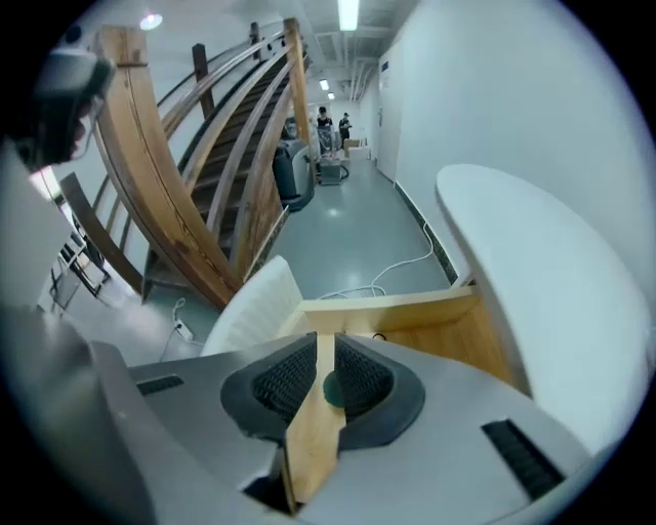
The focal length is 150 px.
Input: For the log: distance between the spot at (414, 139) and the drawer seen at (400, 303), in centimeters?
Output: Approx. 187.7 centimeters.
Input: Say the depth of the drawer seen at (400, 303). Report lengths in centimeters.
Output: Approx. 19.3 centimeters.
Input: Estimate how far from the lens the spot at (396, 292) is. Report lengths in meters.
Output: Approx. 0.897 meters.
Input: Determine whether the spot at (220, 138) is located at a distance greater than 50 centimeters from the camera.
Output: Yes.
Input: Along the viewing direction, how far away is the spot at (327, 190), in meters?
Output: Approx. 2.095 meters.
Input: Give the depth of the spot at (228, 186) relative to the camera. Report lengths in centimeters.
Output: Approx. 63.1 centimeters.
